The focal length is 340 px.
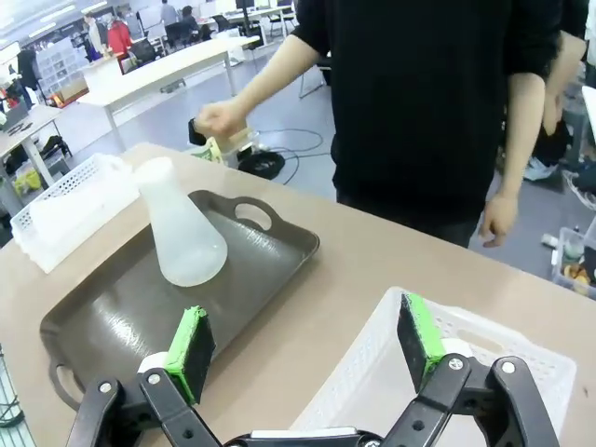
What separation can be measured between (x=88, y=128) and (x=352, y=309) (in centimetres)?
466.7

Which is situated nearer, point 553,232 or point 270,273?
point 270,273

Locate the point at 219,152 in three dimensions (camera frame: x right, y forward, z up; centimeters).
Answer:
(-49.8, 204.5, 50.0)

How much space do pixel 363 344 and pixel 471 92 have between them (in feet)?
1.242

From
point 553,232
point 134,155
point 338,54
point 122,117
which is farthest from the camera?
point 122,117

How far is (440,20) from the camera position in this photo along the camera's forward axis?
366 mm

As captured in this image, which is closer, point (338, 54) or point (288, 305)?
point (288, 305)

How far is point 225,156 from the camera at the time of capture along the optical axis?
227.3cm

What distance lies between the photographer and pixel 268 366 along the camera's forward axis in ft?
1.198

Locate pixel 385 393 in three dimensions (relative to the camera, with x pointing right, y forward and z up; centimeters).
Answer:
(9.1, 32.0, -17.0)

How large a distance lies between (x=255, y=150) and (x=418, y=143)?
209.4cm

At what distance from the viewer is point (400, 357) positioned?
347 mm

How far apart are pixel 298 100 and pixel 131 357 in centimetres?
322.7

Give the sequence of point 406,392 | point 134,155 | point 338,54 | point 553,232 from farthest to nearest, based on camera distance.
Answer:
point 553,232
point 134,155
point 338,54
point 406,392

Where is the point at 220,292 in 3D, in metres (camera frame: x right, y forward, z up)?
(-0.108, 0.451, -0.084)

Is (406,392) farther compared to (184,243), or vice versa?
(184,243)

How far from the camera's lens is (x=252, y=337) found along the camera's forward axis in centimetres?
39.7

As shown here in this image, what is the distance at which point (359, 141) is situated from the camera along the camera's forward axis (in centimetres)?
56.1

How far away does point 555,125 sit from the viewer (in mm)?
1487

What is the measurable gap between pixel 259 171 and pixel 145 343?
6.465 ft

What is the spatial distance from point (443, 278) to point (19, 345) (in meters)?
0.687

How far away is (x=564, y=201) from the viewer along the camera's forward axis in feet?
5.178

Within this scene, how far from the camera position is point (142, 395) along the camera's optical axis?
9.1 centimetres
